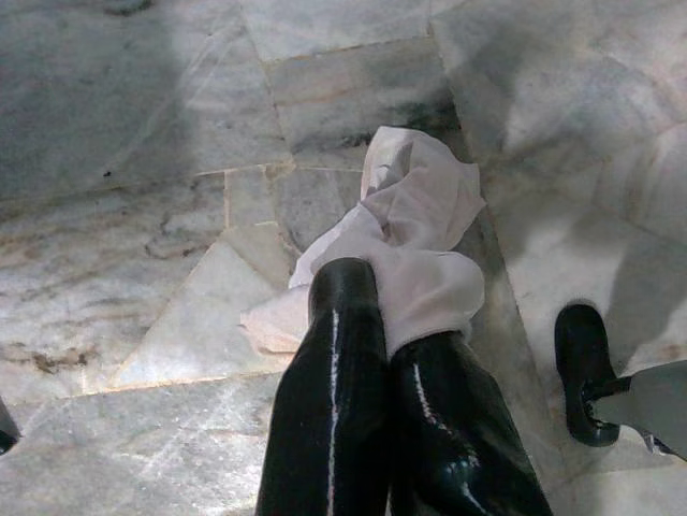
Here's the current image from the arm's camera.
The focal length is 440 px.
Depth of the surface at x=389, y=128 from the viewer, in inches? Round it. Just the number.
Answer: 26
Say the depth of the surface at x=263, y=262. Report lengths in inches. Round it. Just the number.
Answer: 26
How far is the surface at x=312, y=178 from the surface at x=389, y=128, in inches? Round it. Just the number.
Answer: 5
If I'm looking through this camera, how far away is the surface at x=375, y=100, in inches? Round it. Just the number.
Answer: 26
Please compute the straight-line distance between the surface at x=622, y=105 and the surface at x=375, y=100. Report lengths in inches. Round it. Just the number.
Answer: 15
